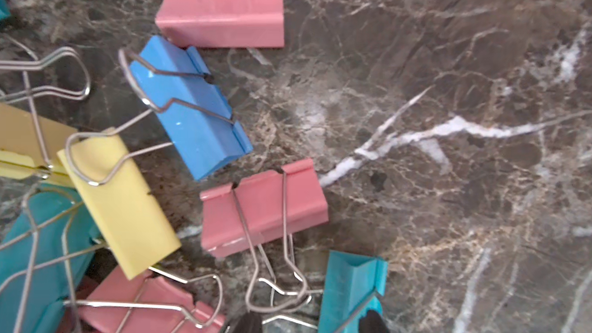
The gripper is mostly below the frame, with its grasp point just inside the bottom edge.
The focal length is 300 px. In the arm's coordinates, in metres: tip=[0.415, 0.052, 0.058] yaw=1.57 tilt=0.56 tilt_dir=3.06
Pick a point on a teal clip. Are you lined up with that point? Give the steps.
Teal clip: pixel (347, 322)
Spot straight below the gripper: (303, 284)
Error right in the image ≈ 0.017 m
Error up in the image ≈ -0.009 m
Image right, in the arm's axes = (cos(yaw), sin(yaw)) = (cos(1.57), sin(1.57)) = (0.001, 1.000)
Image up, in the arm's axes = (-sin(yaw), cos(yaw)) = (-1.000, 0.001)
Move = error right * image right + error up * image up = 0.017 * (0.001, 1.000) + (-0.009) * (-1.000, 0.001) = (0.009, 0.017) m
Target = tip + move = (0.415, 0.052) + (0.009, 0.017) = (0.424, 0.069) m
Length of the move = sqrt(0.009^2 + 0.017^2) = 0.019 m
Lined up (within 0.02 m)? 0.019 < 0.02, so yes
